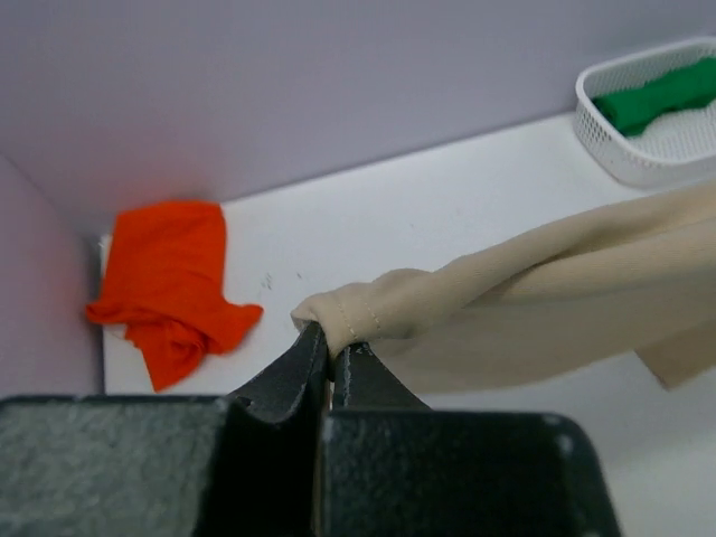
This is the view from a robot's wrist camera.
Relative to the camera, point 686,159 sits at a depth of 64.7 centimetres.
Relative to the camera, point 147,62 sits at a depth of 51.0 centimetres.
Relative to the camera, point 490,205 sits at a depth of 72.2 centimetres.
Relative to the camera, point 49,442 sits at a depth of 3.2 centimetres.
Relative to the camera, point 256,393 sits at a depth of 8.0 centimetres.
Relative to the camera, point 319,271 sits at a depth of 67.5 centimetres.
